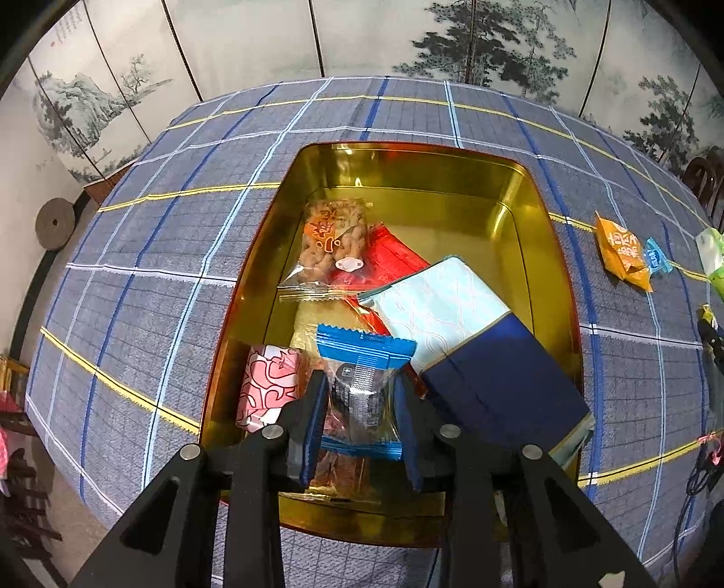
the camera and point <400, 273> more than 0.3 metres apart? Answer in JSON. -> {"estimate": false}
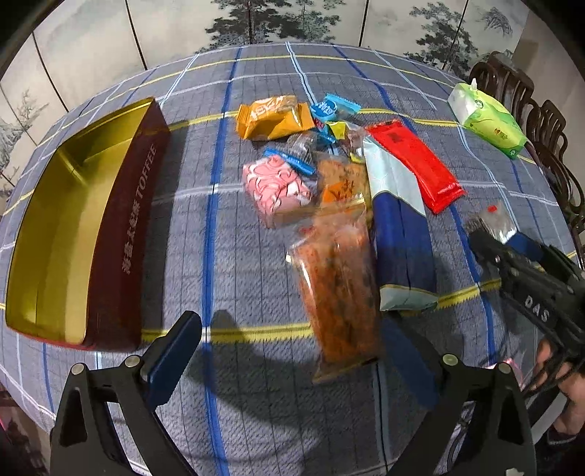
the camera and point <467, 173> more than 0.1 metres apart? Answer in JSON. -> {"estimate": true}
